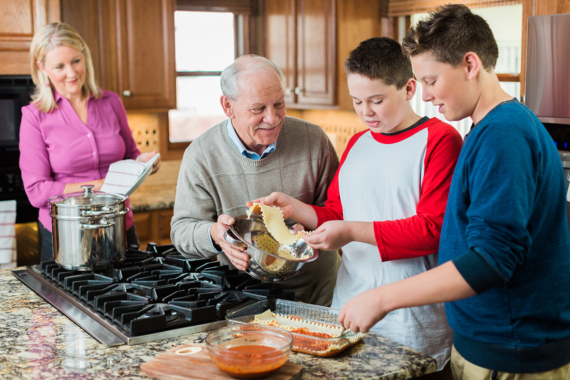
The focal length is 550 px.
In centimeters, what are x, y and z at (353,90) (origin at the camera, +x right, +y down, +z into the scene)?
(17, -25, 138)

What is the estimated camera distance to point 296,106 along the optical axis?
12.4 ft

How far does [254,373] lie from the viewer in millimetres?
997

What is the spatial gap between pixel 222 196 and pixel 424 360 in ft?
2.81

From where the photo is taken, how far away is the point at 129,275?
1.64 m

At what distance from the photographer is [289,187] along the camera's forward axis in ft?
5.87

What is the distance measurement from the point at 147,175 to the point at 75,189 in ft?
1.67

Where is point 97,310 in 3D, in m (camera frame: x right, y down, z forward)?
(-0.48, 0.31, 1.39)

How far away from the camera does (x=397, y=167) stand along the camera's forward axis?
1395 millimetres

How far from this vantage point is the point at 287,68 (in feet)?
12.5

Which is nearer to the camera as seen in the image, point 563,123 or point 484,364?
point 484,364

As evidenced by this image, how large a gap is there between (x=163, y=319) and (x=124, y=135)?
5.31 feet

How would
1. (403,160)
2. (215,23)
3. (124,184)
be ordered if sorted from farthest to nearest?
(215,23) → (124,184) → (403,160)

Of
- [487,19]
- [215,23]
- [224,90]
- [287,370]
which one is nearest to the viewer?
[287,370]

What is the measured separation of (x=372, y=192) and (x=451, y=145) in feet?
0.78

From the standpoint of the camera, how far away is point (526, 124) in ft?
3.20

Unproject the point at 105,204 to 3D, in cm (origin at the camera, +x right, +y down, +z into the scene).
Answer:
(-53, 4, 163)

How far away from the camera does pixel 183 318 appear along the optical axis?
131 centimetres

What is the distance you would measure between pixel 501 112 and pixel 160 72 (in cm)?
295

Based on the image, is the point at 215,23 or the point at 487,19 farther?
the point at 215,23

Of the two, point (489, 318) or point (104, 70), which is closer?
point (489, 318)

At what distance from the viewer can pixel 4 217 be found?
288 centimetres

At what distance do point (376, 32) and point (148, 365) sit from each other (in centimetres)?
287
